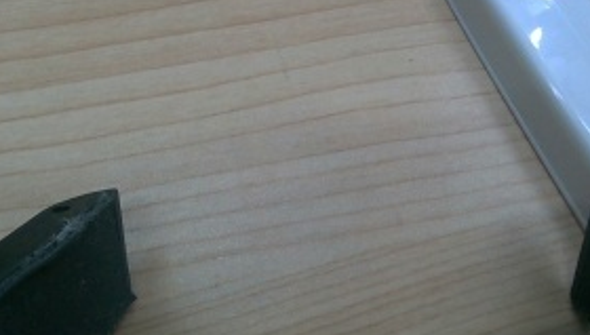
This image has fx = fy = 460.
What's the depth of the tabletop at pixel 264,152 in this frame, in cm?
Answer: Roughly 11.2 centimeters.
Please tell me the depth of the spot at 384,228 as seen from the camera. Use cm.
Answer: The camera is 10.3 centimeters from the spot at 384,228.
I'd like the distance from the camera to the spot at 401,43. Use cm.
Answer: 12.8 centimeters or so.
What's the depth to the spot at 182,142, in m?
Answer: About 0.114 meters from the camera.
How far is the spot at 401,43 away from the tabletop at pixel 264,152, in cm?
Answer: Close to 5.0 centimeters.
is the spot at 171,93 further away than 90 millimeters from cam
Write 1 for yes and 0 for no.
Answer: 1
